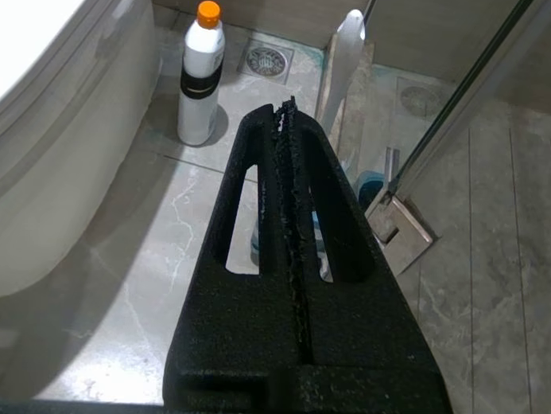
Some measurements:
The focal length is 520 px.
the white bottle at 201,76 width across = 5.8 cm.
